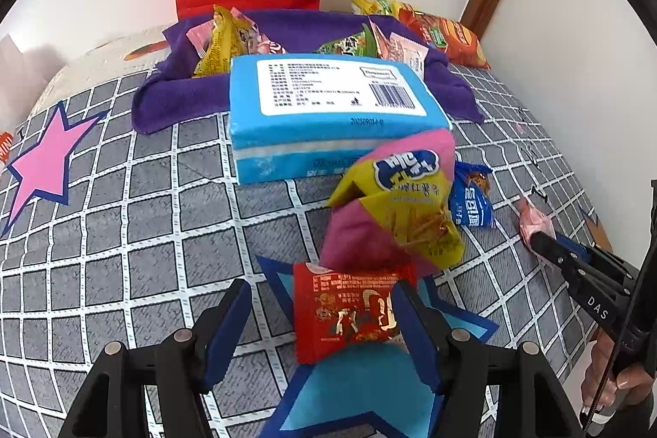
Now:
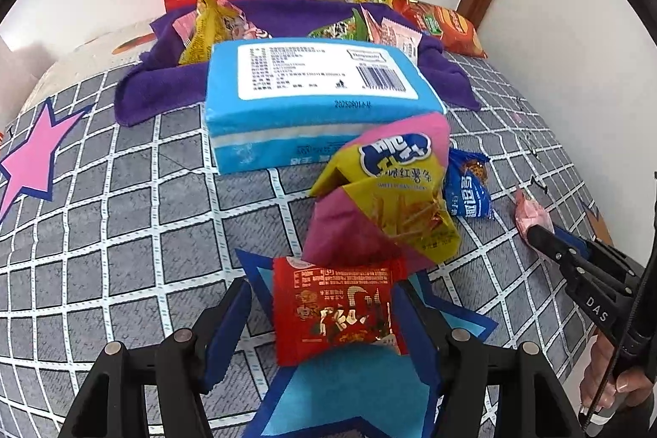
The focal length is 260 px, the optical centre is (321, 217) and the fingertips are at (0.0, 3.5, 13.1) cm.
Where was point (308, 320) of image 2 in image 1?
[326, 320]
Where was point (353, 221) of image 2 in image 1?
[367, 230]
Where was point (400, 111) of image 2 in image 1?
[410, 128]
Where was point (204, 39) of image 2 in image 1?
[220, 51]
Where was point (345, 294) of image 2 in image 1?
[361, 297]
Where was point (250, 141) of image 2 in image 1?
[270, 154]
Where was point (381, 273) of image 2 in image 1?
[392, 278]
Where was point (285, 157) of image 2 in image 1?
[302, 169]
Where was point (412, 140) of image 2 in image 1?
[421, 156]
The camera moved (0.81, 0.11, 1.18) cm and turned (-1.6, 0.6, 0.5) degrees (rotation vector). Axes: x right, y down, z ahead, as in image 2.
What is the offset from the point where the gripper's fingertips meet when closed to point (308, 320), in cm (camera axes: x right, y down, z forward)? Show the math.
In image 1: (326, 320)
Lens distortion: too large to triangulate
Estimated depth ≈ 11.5 cm
Right of the camera ≈ -0.6 cm
Down from the camera ≈ 4.8 cm
From the fingertips = (right, down, depth) − fingertips = (-0.6, 4.8, 11.5) − (0.0, 3.5, 13.1) = (-0.6, 1.3, -1.6) cm
Between the fingers? yes
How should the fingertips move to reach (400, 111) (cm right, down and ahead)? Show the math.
In image 1: (410, 128)
Lens distortion: small
Corrected for the turn = (410, 128) rotated by (1.6, -0.6, -0.5) degrees = (407, 119)
Shift in y = 119 − 111 = 8 px, too small to triangulate
Estimated depth ≈ 14.9 cm
Right of the camera ≈ 5.0 cm
Down from the camera ≈ -6.7 cm
From the fingertips = (right, down, depth) − fingertips = (5.0, -6.7, 14.9) − (0.0, 3.5, 13.1) = (5.0, -10.2, 1.8) cm
Between the fingers? no
